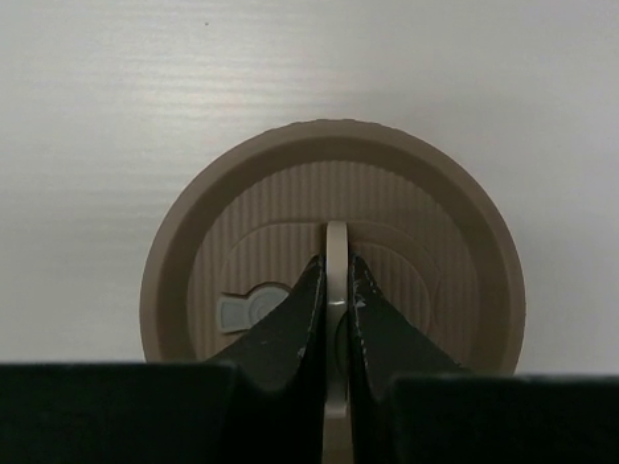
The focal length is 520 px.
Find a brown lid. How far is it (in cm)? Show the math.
Position in the image: (238, 235)
Edge pixels: (156, 237), (515, 250)
Apparent span = sqrt((515 - 156)**2 + (250 - 237)**2) = 359 px
Physical span ~ 10.4 cm
Distance = focal length * physical span / apparent span = 520 * 10.4 / 359 = 15.1 cm
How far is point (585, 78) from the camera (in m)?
0.220
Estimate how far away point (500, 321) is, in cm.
15.1
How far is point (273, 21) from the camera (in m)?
0.209
